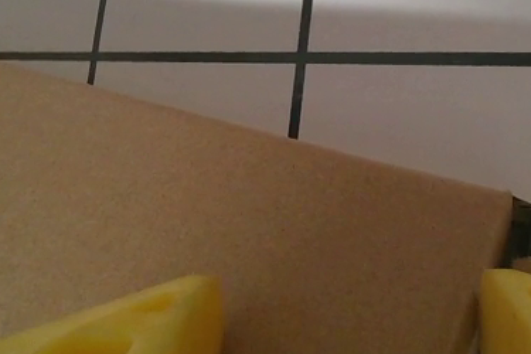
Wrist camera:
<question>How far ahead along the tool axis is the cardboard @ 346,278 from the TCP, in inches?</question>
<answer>0.3 inches</answer>
